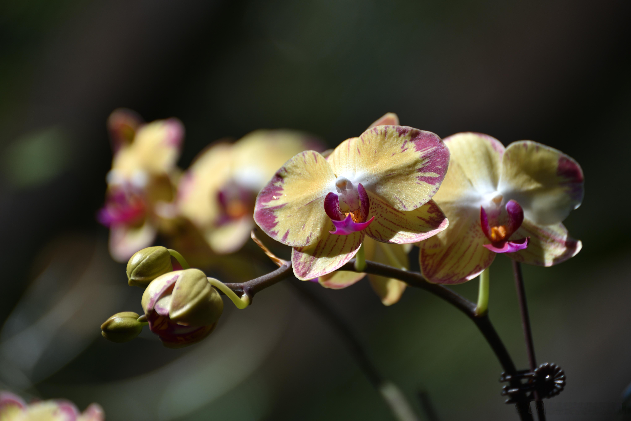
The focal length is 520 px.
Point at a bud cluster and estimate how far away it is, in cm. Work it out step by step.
Position in the image: (166, 302)
Endpoints: (110, 317), (222, 305)
Size in the image = √((222 − 110)² + (317 − 305)²) = 113 px
True size ≈ 3.8 cm
Distance from the camera = focal length × true size / size in the image = 520 × 3.8 / 113 = 17.5 cm
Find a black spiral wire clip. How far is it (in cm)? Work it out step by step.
Position in the image: (533, 382)
Endpoints: (501, 390), (565, 376)
Size in the image = √((565 − 501)² + (390 − 376)²) = 66 px
True size ≈ 2.3 cm
Distance from the camera = focal length × true size / size in the image = 520 × 2.3 / 66 = 18.1 cm
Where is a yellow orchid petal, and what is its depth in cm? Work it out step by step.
Position in the image: (394, 164)
Endpoints: (329, 155), (445, 172)
Size in the image = √((445 − 329)² + (172 − 155)²) = 117 px
True size ≈ 4.4 cm
Distance from the camera = focal length × true size / size in the image = 520 × 4.4 / 117 = 19.6 cm
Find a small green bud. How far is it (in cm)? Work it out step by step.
Position in the image: (148, 265)
Endpoints: (127, 279), (168, 252)
Size in the image = √((168 − 127)² + (279 − 252)²) = 49 px
True size ≈ 1.7 cm
Distance from the camera = focal length × true size / size in the image = 520 × 1.7 / 49 = 18.0 cm
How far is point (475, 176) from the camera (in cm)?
21.5
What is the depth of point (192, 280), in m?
0.171
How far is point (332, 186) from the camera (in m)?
0.207
